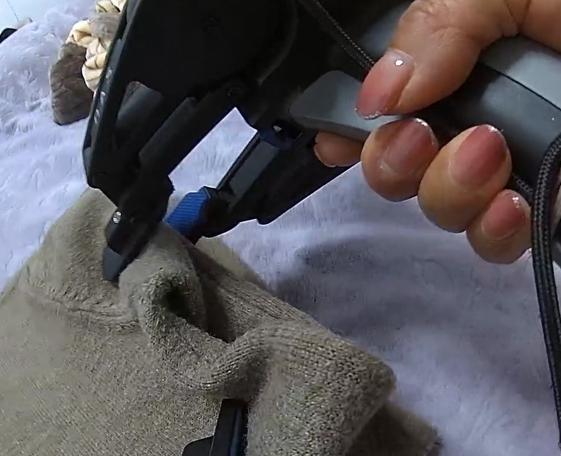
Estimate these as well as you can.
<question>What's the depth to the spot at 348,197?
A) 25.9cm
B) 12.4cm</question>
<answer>A</answer>
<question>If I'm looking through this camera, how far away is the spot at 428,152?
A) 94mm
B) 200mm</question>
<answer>A</answer>
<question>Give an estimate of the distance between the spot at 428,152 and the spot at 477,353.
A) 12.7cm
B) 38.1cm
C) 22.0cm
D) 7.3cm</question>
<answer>A</answer>
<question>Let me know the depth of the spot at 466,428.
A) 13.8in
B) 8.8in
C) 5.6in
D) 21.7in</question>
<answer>C</answer>
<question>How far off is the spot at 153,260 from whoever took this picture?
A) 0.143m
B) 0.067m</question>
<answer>A</answer>
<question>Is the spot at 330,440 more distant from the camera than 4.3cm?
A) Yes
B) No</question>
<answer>A</answer>
